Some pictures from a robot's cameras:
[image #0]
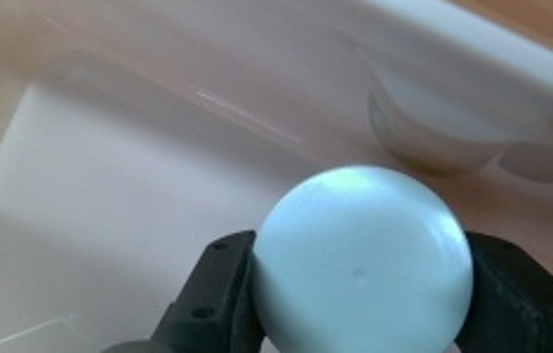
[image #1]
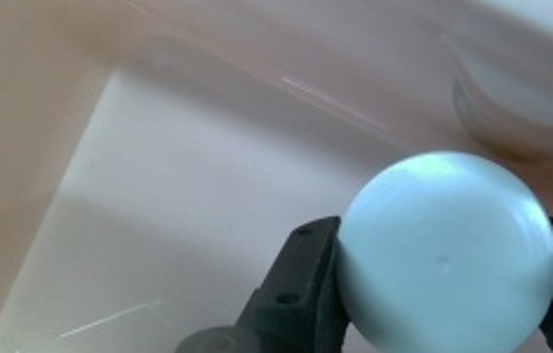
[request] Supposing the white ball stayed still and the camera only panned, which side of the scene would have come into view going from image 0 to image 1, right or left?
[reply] left
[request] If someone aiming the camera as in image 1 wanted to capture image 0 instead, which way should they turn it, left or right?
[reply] right
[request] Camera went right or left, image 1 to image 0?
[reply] right
